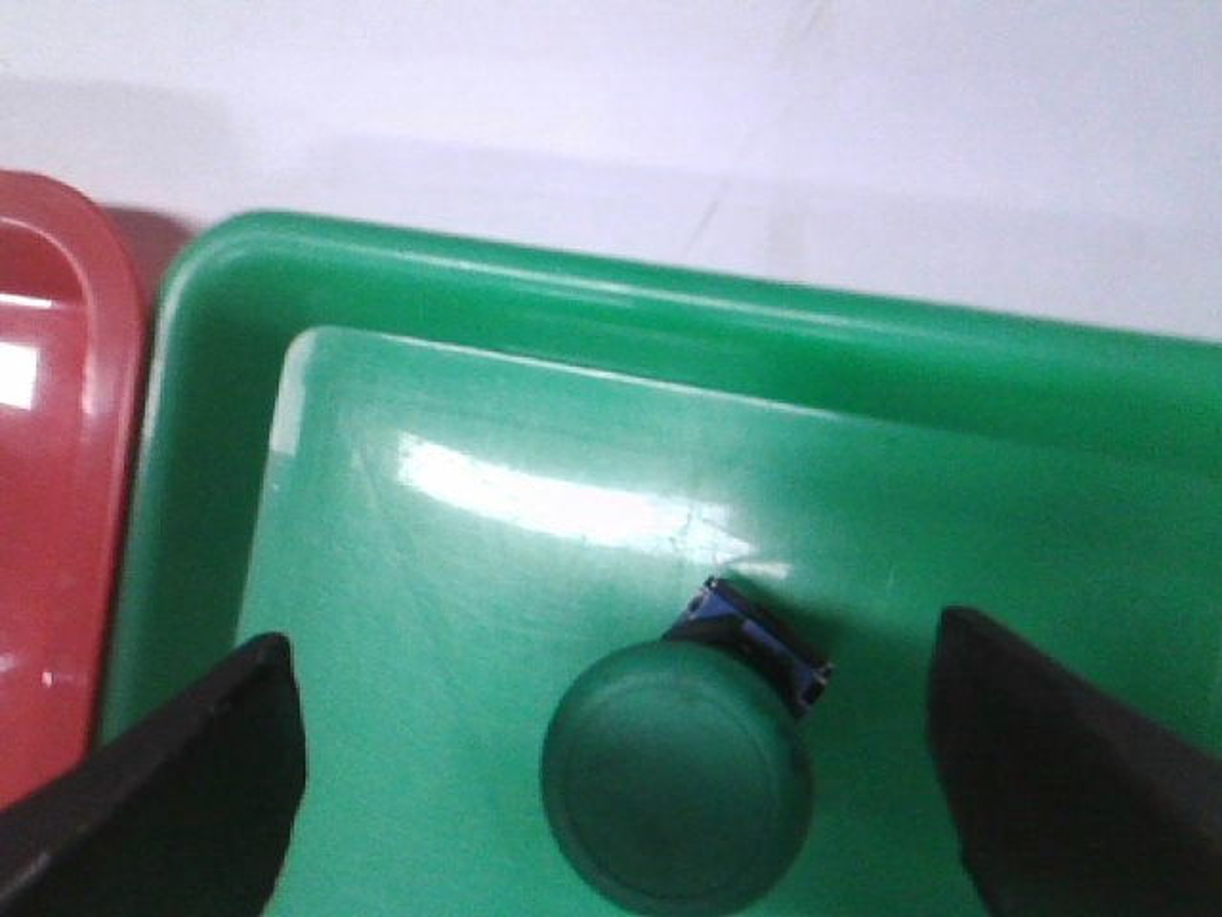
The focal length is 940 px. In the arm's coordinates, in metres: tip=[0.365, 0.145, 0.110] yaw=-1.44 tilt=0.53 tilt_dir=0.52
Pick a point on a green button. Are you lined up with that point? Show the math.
Green button: pixel (676, 765)
Spot straight below the gripper: (651, 679)
Gap right in the picture ≈ 0.003 m
Gap up in the picture ≈ -0.011 m
Picture right, in the arm's axes = (cos(yaw), sin(yaw)) = (cos(-1.44), sin(-1.44)) = (0.130, -0.991)
Picture up, in the arm's axes = (-sin(yaw), cos(yaw)) = (0.991, 0.130)
Move = gap right · picture right + gap up · picture up = 0.003 · (0.130, -0.991) + (-0.011) · (0.991, 0.130) = (-0.011, -0.004) m
Goal = tip + move = (0.365, 0.145) + (-0.011, -0.004) = (0.354, 0.141) m
Distance to move = √((-0.011)² + (-0.004)²) = 0.012 m
Lined up (within 0.02 m)? 0.012 < 0.02, so yes
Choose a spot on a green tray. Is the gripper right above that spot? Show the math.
Green tray: pixel (881, 459)
Spot straight below the gripper: (651, 679)
Gap right in the picture ≈ 0.036 m
Gap up in the picture ≈ 0.037 m
Picture right, in the arm's axes = (cos(yaw), sin(yaw)) = (cos(-1.44), sin(-1.44)) = (0.130, -0.991)
Picture up, in the arm's axes = (-sin(yaw), cos(yaw)) = (0.991, 0.130)
Move = gap right · picture right + gap up · picture up = 0.036 · (0.130, -0.991) + 0.037 · (0.991, 0.130) = (0.041, -0.031) m
Goal = tip + move = (0.365, 0.145) + (0.041, -0.031) = (0.406, 0.114) m
Distance to move = √(0.041² + (-0.031)²) = 0.051 m
Lined up (within 0.02 m)? 0.051 ≥ 0.02, so no
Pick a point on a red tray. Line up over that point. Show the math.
Red tray: pixel (52, 367)
Spot straight below the gripper: (651, 679)
Gap right in the picture ≈ -0.170 m
Gap up in the picture ≈ 0.069 m
Picture right, in the arm's axes = (cos(yaw), sin(yaw)) = (cos(-1.44), sin(-1.44)) = (0.130, -0.991)
Picture up, in the arm's axes = (-sin(yaw), cos(yaw)) = (0.991, 0.130)
Move = gap right · picture right + gap up · picture up = -0.170 · (0.130, -0.991) + 0.069 · (0.991, 0.130) = (0.046, 0.177) m
Goal = tip + move = (0.365, 0.145) + (0.046, 0.177) = (0.411, 0.322) m
Distance to move = √(0.046² + 0.177²) = 0.183 m
Lined up before moving (within 0.02 m)? 0.183 ≥ 0.02, so no
